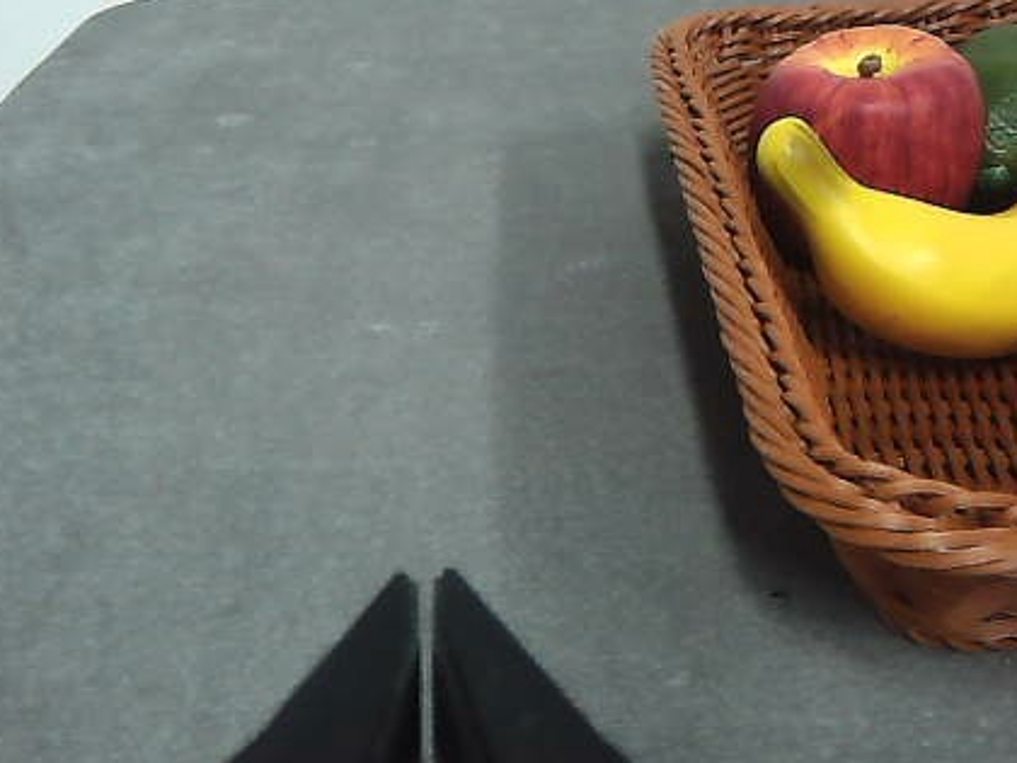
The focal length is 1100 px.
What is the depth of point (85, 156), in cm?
51.4
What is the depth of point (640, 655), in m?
0.255
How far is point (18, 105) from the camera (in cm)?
58.5
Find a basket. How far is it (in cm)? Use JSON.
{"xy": [923, 454], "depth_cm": 29.1}
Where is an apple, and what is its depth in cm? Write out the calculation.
Pixel: (889, 95)
Endpoints: (771, 72), (980, 132)
Apparent size = sqrt((980 - 771)**2 + (132 - 72)**2) = 217 px
True size ~ 6.3 cm
Depth = focal length * true size / apparent size = 1100 * 6.3 / 217 = 31.9 cm
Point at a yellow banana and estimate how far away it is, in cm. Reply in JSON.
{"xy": [938, 279], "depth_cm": 28.4}
